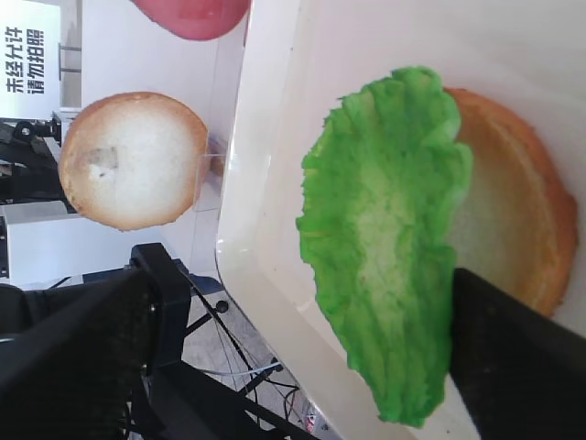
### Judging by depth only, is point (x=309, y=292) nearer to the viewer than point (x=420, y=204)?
Nope.

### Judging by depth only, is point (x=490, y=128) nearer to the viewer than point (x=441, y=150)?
Nope.

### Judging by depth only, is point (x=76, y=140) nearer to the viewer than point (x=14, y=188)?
Yep.

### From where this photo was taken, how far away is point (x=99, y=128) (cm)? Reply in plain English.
26.8 cm.

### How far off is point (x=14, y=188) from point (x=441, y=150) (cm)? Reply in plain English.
Roughly 222.7 cm.

